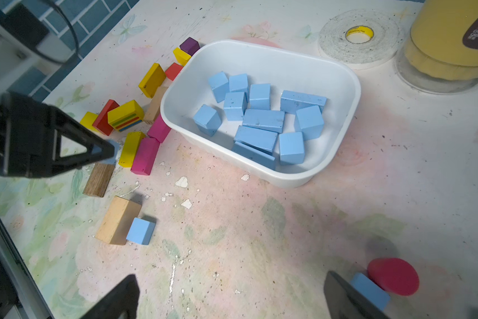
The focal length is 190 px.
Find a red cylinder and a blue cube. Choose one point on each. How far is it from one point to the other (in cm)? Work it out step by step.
Red cylinder: at (391, 273), depth ≈ 17.6 cm
Blue cube: at (308, 120), depth ≈ 25.2 cm
Offset in the image plane ≈ 16.0 cm
Depth offset = 25.2 - 17.6 = 7.6 cm
Total distance = √(offset in the image plane² + depth offset²) = √(16.0² + 7.6²) = 17.7 cm
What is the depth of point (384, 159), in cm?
24.3
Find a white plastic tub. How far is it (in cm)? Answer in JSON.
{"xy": [293, 71], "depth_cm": 27.6}
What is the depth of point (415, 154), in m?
0.237
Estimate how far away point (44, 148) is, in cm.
17.0
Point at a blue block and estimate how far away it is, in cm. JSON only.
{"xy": [373, 293], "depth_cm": 18.5}
